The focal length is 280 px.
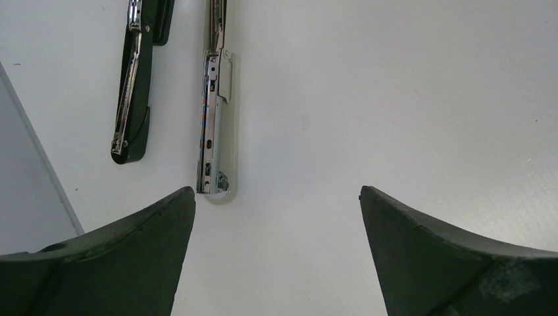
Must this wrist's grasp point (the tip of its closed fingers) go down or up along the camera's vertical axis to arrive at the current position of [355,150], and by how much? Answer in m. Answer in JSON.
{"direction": "up", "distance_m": 0.027}

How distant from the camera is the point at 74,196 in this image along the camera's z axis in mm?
352

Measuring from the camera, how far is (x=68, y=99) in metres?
0.353

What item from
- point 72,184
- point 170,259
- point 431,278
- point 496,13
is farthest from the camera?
point 72,184

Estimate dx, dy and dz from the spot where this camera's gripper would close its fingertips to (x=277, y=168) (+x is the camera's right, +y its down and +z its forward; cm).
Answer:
(-0.2, -1.0, 13.0)

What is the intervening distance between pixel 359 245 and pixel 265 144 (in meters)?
0.130

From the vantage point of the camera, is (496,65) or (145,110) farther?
(145,110)

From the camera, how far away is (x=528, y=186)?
22.3 cm

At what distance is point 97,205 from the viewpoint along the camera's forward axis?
34.2 centimetres

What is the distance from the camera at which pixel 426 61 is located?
9.54 inches

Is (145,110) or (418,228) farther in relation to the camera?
(145,110)

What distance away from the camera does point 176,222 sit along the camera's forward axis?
0.399 feet

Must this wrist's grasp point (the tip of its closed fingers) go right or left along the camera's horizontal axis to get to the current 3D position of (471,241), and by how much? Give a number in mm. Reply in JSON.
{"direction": "right", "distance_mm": 54}

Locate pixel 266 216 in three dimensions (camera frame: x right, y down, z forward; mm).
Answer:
(-15, 55, 283)

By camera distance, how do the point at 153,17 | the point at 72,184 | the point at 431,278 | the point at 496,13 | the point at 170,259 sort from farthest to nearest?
the point at 72,184, the point at 153,17, the point at 496,13, the point at 170,259, the point at 431,278

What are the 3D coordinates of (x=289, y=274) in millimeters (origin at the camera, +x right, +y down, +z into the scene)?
(8, 112, 277)

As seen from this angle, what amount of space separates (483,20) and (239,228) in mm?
285

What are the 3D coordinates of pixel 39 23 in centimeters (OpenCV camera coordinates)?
(-31.4, -17.8, 36.5)

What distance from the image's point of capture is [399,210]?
0.347 ft

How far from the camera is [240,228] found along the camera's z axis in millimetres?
290

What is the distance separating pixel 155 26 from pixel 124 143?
129mm

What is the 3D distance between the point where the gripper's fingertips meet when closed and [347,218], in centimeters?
13.3

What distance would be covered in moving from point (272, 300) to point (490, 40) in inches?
11.90

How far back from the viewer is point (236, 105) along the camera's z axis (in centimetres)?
29.0

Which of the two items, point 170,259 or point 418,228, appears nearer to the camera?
point 418,228

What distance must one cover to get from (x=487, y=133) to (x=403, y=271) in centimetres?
19.1

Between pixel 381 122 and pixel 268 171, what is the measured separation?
0.115 metres
